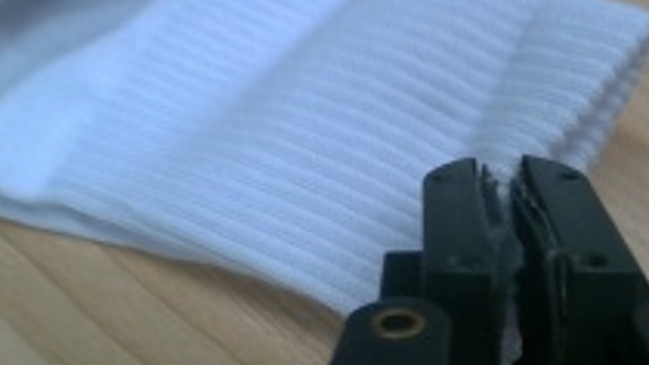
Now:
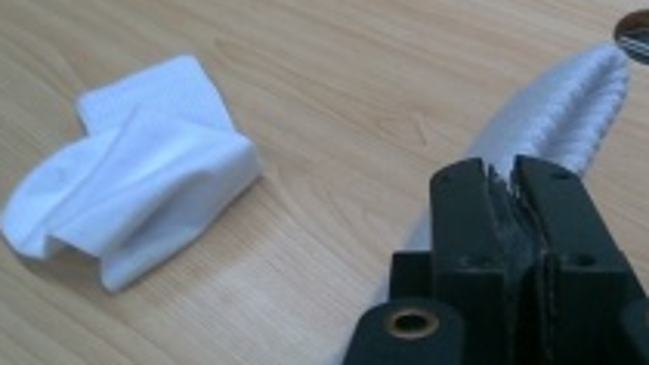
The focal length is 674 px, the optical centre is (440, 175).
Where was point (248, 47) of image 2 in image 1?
out of view
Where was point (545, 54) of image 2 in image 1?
out of view
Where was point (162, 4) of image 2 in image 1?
out of view
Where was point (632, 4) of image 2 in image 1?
out of view
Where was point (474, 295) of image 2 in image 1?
on the gripper
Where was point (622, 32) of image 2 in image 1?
out of view
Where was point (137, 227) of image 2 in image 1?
out of view
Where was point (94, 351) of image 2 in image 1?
out of view
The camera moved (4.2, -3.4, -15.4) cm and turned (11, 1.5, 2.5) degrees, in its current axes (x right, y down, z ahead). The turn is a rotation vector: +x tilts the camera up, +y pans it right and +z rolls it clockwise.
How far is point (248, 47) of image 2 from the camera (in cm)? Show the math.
Same point in image 1: out of view, so can't triangulate
Depth ≈ 40.2 cm
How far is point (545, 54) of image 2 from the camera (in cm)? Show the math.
Same point in image 1: out of view, so can't triangulate
Depth ≈ 38.0 cm
